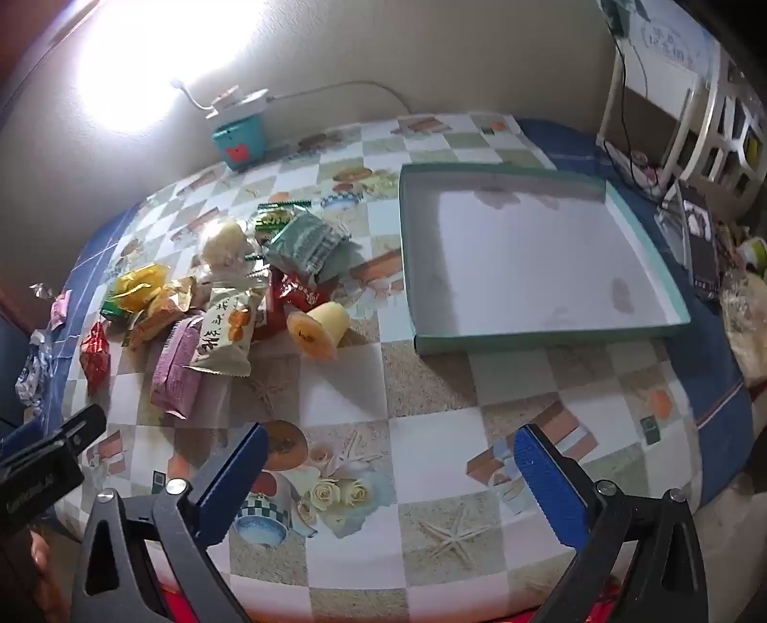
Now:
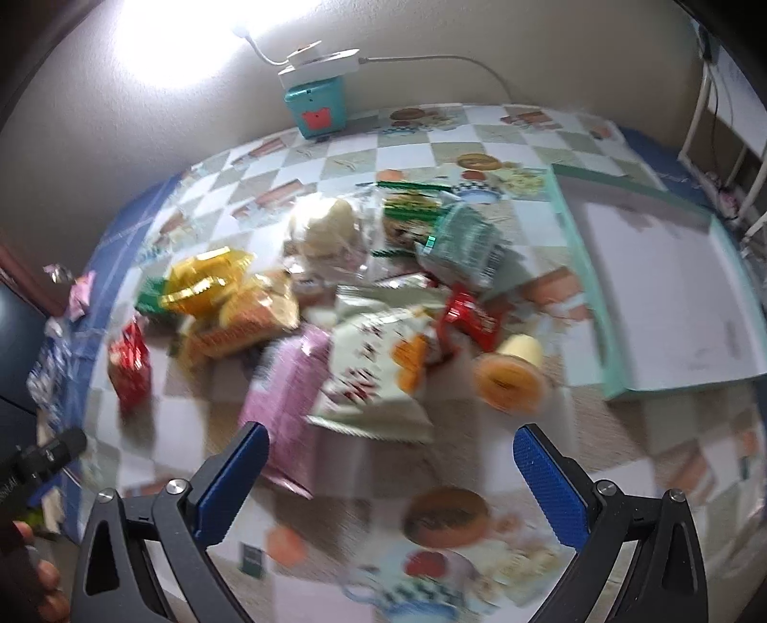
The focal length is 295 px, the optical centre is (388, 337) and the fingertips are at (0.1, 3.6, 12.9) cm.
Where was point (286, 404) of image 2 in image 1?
[174, 358]
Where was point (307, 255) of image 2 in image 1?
[208, 264]
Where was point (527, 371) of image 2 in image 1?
[312, 323]
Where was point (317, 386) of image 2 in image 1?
[194, 346]
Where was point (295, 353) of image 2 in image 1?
[185, 327]
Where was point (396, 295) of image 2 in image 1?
[242, 283]
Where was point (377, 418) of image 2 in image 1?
[217, 360]
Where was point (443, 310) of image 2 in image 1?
[269, 290]
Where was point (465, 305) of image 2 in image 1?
[292, 286]
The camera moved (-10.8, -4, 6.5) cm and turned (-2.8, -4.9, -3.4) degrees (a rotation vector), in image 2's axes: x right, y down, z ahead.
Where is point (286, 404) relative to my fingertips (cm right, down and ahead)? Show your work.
Same point in image 1: (174, 358)
Lens distortion: too large to triangulate
Depth ≈ 15.5 cm
Right of the camera ≈ -5.7 cm
Down from the camera ≈ 3.8 cm
Offset = (right, down, depth) − fingertips = (-5.7, 3.8, 15.5) − (0.1, 3.6, 12.9) = (-5.8, 0.2, 2.6) cm
Between the fingers? no
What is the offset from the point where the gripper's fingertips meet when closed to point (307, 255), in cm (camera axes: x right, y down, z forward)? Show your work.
Same point in image 1: (208, 264)
Lens distortion: too large to triangulate
Depth ≈ 21.9 cm
Right of the camera ≈ -6.4 cm
Down from the camera ≈ -6.5 cm
Offset = (right, down, depth) − fingertips = (-6.4, -6.5, 21.9) − (0.1, 3.6, 12.9) = (-6.5, -10.1, 9.0) cm
Between the fingers? no
